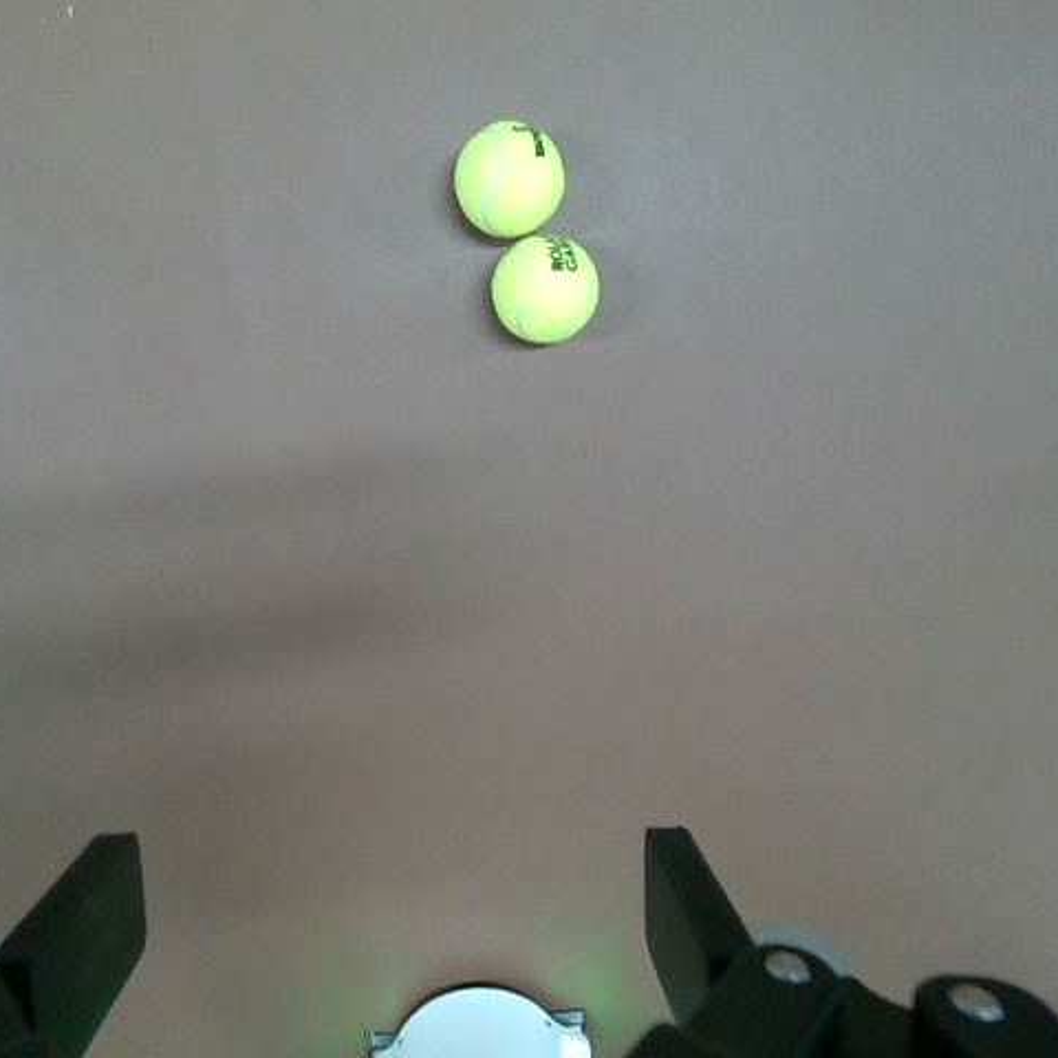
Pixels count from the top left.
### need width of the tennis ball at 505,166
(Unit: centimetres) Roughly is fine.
Around 7 centimetres.

